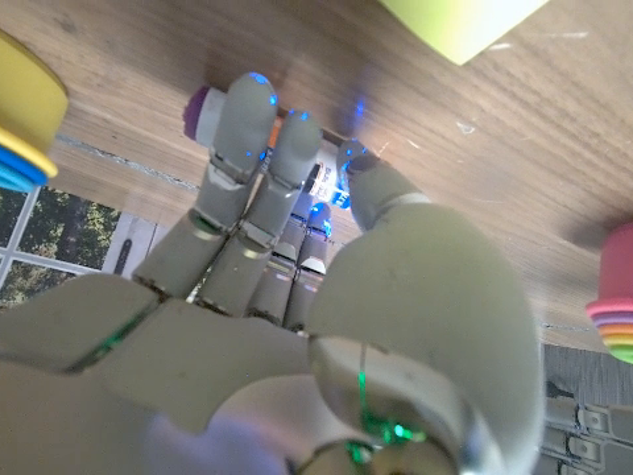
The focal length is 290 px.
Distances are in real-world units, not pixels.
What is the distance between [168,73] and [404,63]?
0.106 meters

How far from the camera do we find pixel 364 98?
0.121 m

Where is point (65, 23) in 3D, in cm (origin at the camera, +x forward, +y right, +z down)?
(12.7, -10.5, -8.3)

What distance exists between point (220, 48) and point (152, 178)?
8.23 inches

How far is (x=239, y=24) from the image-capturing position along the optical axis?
4.16 inches

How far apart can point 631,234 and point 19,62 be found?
0.312m

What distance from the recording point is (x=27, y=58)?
0.492ft

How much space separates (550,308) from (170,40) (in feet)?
1.418

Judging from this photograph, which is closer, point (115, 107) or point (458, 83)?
point (458, 83)

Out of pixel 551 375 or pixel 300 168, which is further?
pixel 551 375

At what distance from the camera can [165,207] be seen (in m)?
0.380

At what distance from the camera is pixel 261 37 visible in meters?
0.108

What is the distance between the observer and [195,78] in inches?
5.42

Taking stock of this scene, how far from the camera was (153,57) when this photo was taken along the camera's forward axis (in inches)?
5.19

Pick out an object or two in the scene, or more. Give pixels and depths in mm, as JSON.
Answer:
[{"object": "glue stick", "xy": [203, 112], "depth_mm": 127}]

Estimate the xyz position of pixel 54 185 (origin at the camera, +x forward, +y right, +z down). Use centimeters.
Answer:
(42.4, -37.3, -6.8)

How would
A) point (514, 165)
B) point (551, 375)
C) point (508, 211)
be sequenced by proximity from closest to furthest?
point (514, 165), point (508, 211), point (551, 375)

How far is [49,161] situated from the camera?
6.41 inches
